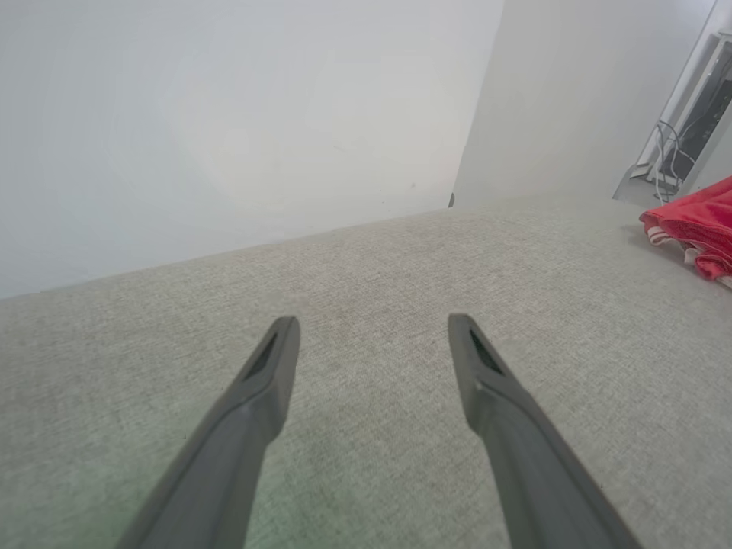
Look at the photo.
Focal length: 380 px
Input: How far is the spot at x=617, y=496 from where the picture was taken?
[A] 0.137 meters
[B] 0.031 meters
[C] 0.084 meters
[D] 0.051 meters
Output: A
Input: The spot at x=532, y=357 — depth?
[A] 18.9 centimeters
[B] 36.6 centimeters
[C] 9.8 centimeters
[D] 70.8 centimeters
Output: A
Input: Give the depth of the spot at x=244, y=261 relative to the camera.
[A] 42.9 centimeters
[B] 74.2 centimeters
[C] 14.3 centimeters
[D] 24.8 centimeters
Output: D
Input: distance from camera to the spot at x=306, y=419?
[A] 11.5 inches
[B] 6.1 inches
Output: B
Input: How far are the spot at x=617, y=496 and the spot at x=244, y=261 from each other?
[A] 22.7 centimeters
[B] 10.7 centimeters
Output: A
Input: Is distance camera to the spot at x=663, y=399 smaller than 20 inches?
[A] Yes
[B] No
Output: A
